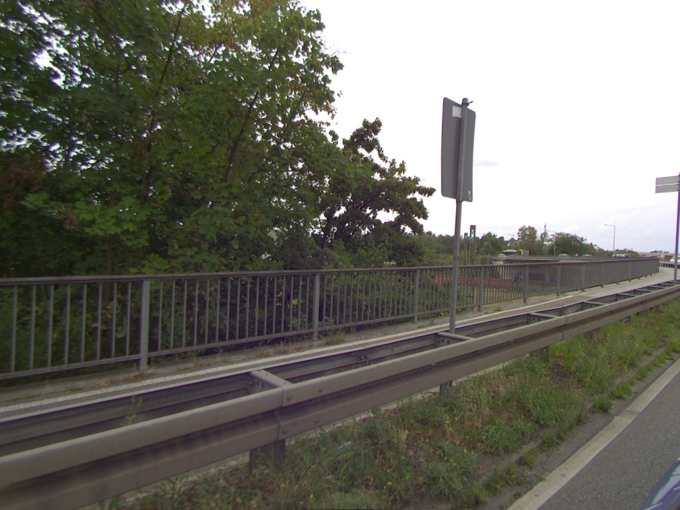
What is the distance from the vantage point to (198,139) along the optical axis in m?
6.25

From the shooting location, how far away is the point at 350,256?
996cm

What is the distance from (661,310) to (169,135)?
34.9 ft

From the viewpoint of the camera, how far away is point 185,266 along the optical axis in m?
5.62

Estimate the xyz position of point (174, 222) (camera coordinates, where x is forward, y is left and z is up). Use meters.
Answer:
(6.55, 2.53, 0.49)

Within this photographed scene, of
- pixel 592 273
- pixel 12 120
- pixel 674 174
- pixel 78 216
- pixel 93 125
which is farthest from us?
pixel 592 273

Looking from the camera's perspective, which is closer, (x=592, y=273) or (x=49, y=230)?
(x=49, y=230)

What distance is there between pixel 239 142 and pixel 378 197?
5.04 meters

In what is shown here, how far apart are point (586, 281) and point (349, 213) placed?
895 centimetres

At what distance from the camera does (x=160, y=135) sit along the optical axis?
608 centimetres

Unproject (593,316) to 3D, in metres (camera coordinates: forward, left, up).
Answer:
(5.64, -3.45, -0.81)

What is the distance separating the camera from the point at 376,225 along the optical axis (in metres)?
12.1

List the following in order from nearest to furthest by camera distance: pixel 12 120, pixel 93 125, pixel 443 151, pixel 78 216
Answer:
pixel 443 151 → pixel 78 216 → pixel 93 125 → pixel 12 120

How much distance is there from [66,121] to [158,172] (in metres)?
1.48

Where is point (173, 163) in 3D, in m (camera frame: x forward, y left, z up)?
(5.87, 2.28, 1.21)

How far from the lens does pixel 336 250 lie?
30.8 feet

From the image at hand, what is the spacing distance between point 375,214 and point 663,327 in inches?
279

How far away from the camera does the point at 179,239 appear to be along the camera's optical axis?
20.4 feet

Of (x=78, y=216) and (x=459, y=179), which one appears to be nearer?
(x=459, y=179)

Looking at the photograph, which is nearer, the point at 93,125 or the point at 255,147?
the point at 255,147

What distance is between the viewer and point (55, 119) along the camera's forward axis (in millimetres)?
6652

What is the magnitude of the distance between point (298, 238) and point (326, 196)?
1894mm

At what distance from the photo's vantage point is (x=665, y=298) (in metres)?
8.64
